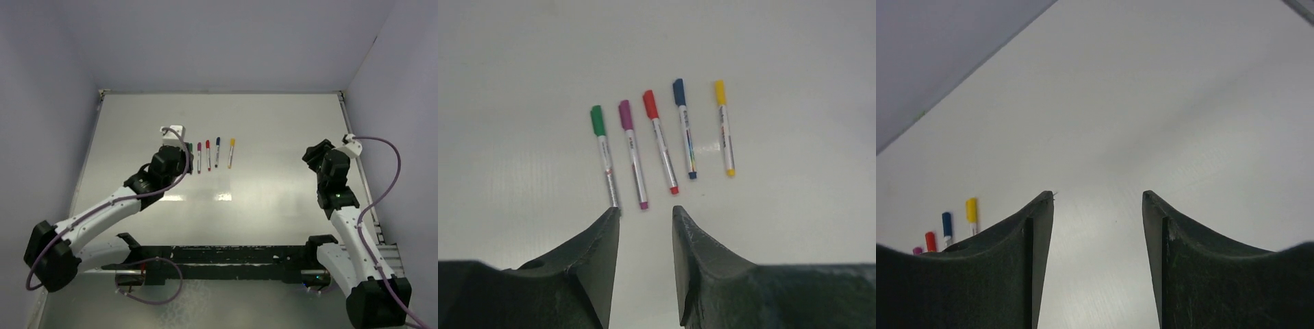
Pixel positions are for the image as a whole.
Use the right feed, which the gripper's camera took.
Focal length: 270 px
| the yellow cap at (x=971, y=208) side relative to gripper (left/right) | left |
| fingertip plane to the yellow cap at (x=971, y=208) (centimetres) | 13.6 |
